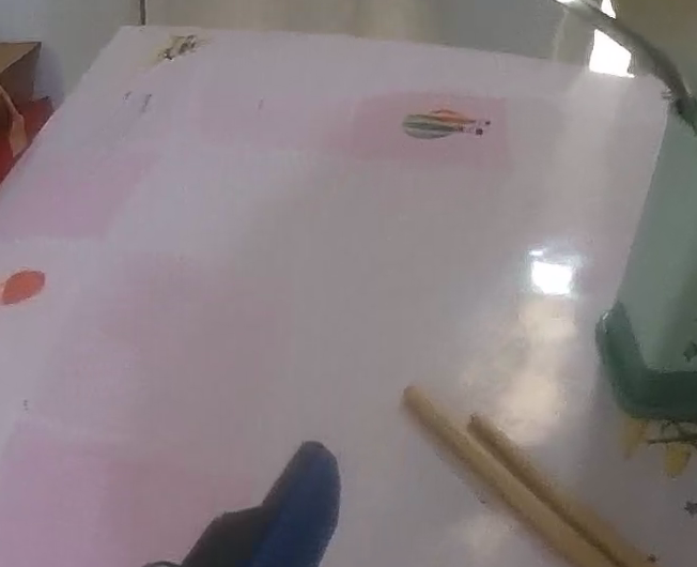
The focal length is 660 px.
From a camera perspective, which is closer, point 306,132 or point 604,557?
point 604,557

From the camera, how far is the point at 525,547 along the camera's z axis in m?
0.186

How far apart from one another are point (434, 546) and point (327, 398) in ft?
0.220

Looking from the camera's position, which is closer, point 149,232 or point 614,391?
point 614,391

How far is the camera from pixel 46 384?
0.764 feet

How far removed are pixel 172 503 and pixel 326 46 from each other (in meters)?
0.380

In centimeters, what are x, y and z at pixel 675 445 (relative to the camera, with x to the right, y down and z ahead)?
(11.6, 6.0, 21.2)

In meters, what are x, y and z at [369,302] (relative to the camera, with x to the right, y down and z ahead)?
(0.009, 0.008, 0.271)

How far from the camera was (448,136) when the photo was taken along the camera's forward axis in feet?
1.251

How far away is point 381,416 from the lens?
8.93 inches

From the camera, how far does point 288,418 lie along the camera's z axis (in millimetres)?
226

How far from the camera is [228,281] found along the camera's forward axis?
0.913ft

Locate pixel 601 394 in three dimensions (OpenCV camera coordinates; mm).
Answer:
(94, 42, 232)

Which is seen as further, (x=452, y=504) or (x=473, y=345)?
(x=473, y=345)

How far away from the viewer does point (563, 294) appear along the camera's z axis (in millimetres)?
276

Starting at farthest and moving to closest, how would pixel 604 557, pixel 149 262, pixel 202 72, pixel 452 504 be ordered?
1. pixel 202 72
2. pixel 149 262
3. pixel 452 504
4. pixel 604 557

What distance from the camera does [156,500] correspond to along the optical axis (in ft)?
0.655

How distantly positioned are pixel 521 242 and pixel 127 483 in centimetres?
20.6

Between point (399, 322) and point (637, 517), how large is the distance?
11.9 centimetres

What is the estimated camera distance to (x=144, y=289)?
273 mm

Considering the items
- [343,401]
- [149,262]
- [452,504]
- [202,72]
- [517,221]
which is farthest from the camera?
[202,72]

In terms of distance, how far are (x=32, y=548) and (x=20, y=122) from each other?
2.961 ft

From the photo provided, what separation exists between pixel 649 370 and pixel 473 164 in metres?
0.179
